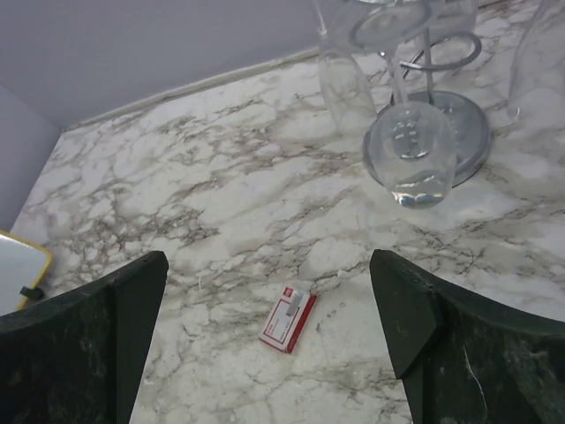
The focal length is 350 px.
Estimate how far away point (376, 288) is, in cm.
14.2
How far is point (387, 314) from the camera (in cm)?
12.9
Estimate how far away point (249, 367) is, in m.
0.385
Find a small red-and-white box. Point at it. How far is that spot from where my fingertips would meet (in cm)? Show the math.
Where the fingertips would meet: pixel (268, 256), depth ≈ 14.9 cm
Small red-and-white box: pixel (287, 318), depth ≈ 37.9 cm
Ahead = object depth − fingertip depth = 37.9 − 14.9 = 23.0 cm
Right of the fingertips ≈ 1.0 cm
Down from the fingertips ≈ 9.6 cm
Distance = √(ahead² + right² + down²) = √(23.0² + 1.0² + 9.6²) = 24.9 cm
